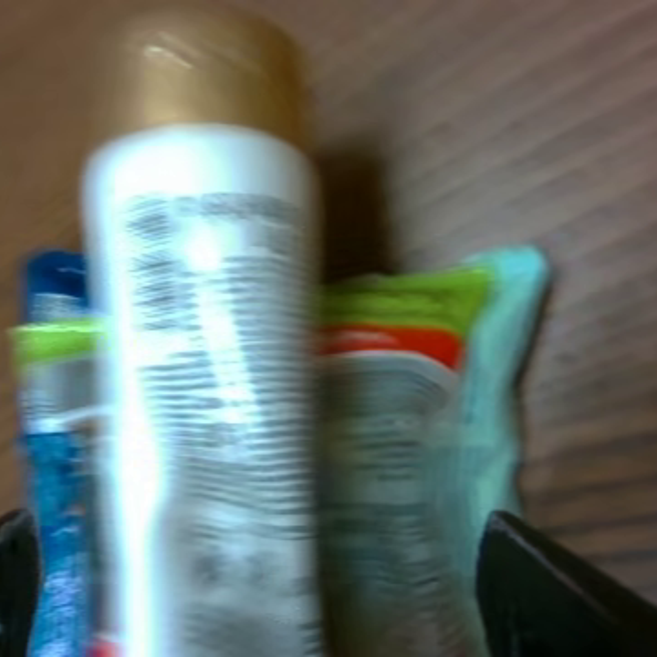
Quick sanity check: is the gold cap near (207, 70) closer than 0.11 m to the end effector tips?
yes

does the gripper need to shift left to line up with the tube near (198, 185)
yes

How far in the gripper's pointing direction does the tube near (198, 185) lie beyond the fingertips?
The gripper's remaining advance to be level with the tube near (198, 185) is 4.3 cm.

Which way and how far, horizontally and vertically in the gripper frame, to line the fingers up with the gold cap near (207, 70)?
The alignment correction needed for the gold cap near (207, 70) in the end effector's frame is 1.0 cm to the left and 6.8 cm up.

